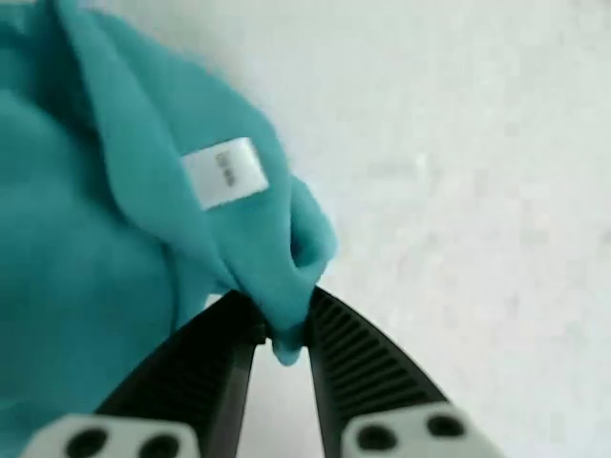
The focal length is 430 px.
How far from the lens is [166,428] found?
7.2 cm

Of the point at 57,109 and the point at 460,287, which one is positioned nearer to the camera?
the point at 57,109

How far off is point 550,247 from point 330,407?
129 millimetres

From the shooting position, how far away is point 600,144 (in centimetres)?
15.5

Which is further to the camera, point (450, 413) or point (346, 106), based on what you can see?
point (346, 106)

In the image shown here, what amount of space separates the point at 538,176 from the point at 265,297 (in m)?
0.11

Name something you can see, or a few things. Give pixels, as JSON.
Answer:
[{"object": "white label", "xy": [224, 171]}]

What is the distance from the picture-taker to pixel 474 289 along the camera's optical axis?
0.18 metres

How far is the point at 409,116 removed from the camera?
15.1 cm

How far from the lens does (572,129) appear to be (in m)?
0.15

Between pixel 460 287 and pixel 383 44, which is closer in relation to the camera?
pixel 383 44

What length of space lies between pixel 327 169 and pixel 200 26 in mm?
63

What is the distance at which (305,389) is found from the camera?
0.20 metres

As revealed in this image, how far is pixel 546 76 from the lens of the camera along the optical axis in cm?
14.6

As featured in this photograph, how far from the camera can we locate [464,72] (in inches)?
5.72

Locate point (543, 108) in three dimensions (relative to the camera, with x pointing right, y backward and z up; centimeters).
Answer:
(8.3, -15.0, 4.2)

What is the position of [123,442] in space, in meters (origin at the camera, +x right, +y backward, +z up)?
(-0.029, -0.069, -0.034)

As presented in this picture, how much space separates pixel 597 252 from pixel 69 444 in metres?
0.19
